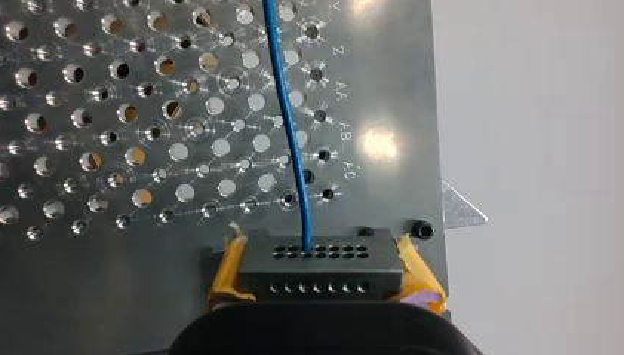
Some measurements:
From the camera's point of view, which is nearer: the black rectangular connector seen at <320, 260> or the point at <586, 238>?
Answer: The black rectangular connector seen at <320, 260>
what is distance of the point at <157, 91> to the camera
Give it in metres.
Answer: 0.211 m
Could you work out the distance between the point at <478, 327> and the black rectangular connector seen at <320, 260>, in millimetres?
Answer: 211 mm
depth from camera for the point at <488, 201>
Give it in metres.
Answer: 0.269 m
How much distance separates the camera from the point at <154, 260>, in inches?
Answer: 8.6 in
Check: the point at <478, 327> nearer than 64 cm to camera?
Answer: Yes
